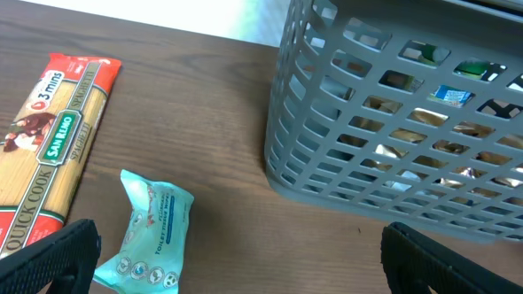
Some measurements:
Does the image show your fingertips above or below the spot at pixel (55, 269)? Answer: The fingertips appear above the spot at pixel (55, 269) in the image.
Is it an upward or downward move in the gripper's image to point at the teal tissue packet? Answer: Looks like down.
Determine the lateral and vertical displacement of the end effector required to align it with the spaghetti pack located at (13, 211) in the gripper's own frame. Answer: It's 20.3 cm left and 10.0 cm down in the gripper's frame.
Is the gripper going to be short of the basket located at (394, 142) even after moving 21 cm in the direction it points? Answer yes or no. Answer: No
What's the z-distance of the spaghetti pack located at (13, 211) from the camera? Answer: Maybe 25.4 cm.
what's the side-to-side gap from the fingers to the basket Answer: That's 12.7 cm right.
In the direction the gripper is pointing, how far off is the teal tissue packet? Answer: Close to 9.2 cm.
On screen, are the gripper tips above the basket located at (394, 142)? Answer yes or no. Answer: No.
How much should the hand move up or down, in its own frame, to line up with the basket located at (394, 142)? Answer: The up/down move of the end effector in its own frame that lines it up with the basket located at (394, 142) is 3.7 cm down.
